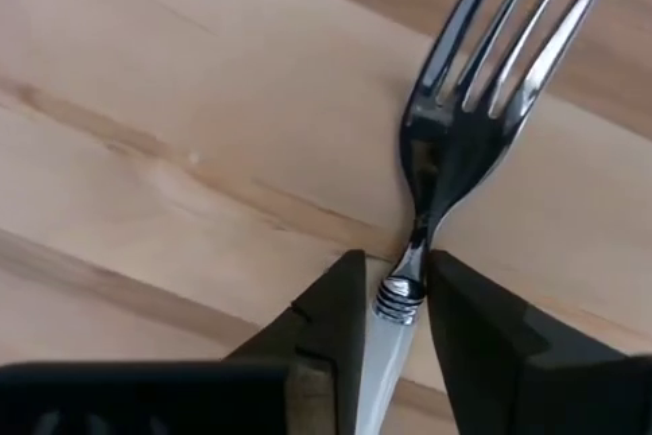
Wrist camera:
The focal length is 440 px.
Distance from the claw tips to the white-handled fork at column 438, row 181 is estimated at 0.029 meters.
